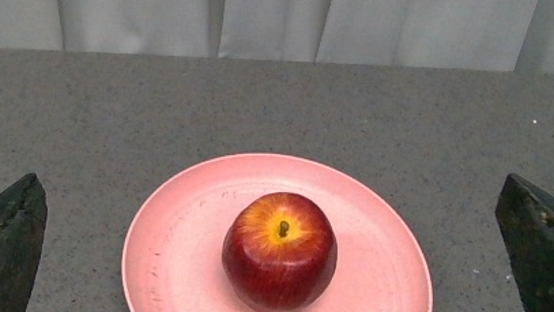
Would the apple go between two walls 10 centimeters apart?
yes
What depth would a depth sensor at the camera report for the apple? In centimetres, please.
35.2
